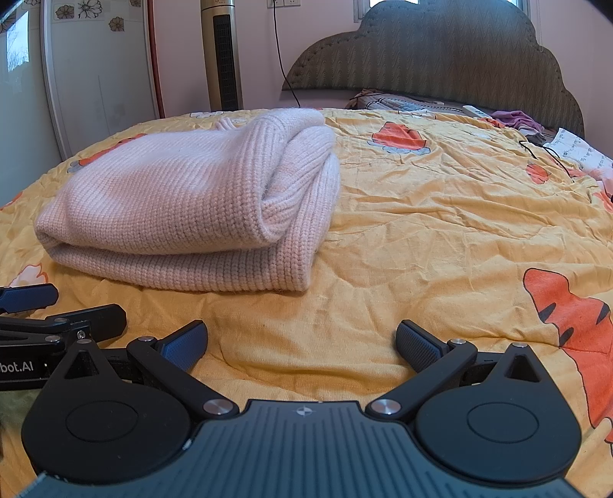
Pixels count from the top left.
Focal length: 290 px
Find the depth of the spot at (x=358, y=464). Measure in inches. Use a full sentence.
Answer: The camera is separated from the spot at (x=358, y=464) by 1.6 in.
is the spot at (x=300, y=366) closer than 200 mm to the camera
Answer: Yes
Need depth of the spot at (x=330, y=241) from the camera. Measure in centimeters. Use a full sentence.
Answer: The range from the camera to the spot at (x=330, y=241) is 21.0 cm.
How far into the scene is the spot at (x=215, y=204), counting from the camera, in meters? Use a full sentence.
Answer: The spot at (x=215, y=204) sits 0.139 m from the camera.
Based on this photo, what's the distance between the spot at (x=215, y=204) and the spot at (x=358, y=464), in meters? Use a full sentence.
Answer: The spot at (x=215, y=204) and the spot at (x=358, y=464) sit about 0.130 m from each other.
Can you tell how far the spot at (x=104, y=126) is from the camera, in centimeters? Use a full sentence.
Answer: In this image, the depth of the spot at (x=104, y=126) is roughly 95.5 cm.
